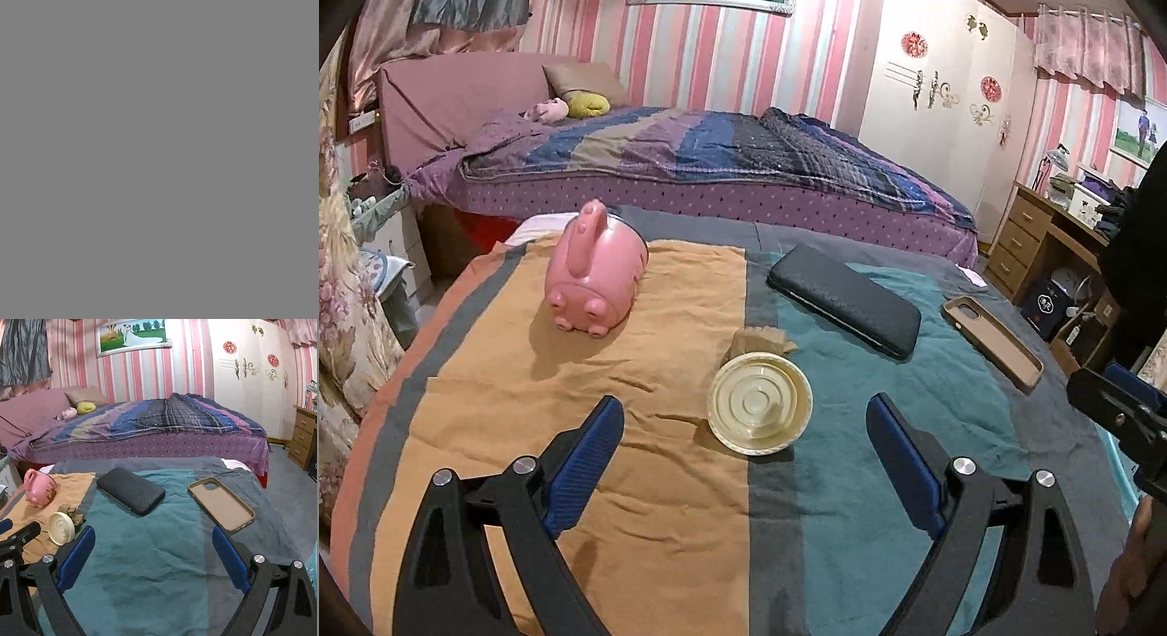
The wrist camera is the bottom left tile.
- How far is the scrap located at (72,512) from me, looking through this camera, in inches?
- About 9.8 in.
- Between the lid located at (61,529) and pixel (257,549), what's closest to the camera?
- That would be pixel (257,549).
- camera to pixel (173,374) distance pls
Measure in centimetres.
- Maybe 223.6 cm.
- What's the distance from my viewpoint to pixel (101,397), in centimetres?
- Roughly 233.8 cm from the viewpoint.
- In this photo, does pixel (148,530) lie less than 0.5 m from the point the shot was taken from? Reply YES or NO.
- YES.
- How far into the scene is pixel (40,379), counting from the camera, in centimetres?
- Somewhere near 127.4 cm.
